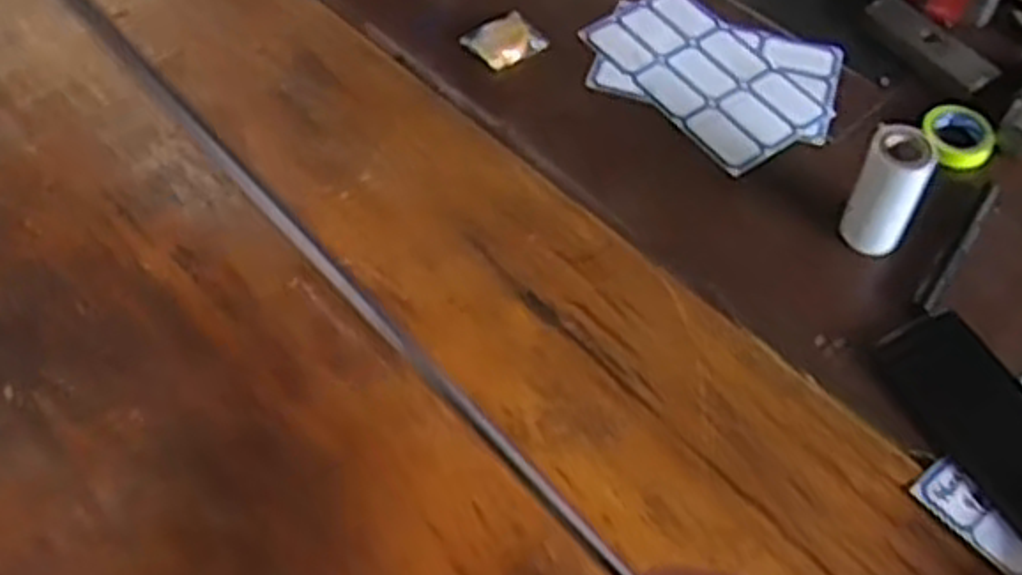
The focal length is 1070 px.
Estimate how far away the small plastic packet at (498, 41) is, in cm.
97.6
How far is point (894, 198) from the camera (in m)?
0.78
